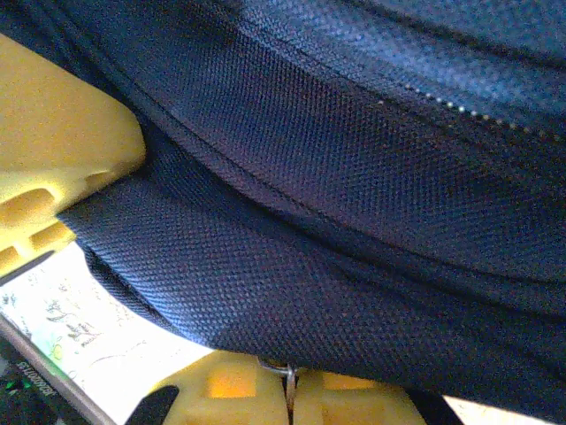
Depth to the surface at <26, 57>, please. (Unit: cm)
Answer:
6.6 cm
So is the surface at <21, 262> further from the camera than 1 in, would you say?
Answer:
Yes
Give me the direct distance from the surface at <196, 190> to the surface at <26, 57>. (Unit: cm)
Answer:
4.1 cm
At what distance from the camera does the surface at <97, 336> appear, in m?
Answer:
0.224 m
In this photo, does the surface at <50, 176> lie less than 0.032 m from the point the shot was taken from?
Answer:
No
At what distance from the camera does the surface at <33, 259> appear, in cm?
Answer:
9.1 cm
